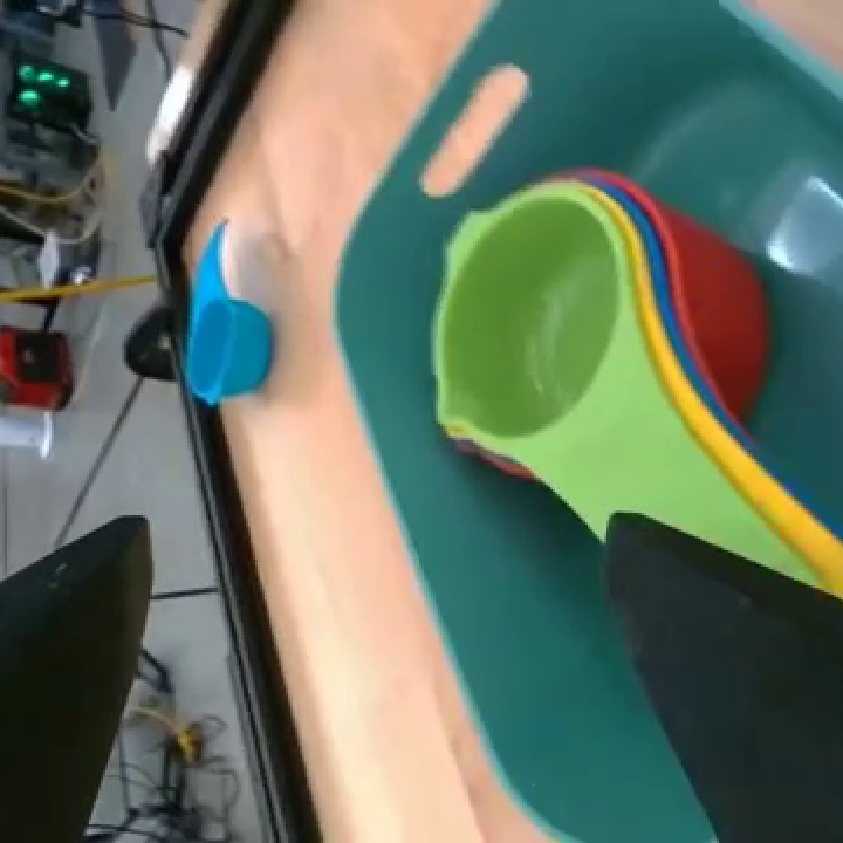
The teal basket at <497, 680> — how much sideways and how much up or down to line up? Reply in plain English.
3.8 centimetres right and 7.4 centimetres down in the gripper frame.
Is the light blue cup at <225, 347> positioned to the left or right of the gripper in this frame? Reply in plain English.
The light blue cup at <225, 347>? left.
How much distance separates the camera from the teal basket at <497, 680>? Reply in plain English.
The depth is 19.9 centimetres.
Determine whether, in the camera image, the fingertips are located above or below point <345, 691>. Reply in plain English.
In the camera image, the fingertips are above point <345, 691>.
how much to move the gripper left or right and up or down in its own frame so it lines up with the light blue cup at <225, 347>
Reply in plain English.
The in-plane displacement from the gripper axis to the light blue cup at <225, 347> amounts to 6.6 centimetres left and 6.0 centimetres down.
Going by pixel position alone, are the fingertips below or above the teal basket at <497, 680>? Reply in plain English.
In the picture, the fingertips are above the teal basket at <497, 680>.
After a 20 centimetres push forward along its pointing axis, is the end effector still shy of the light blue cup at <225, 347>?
yes
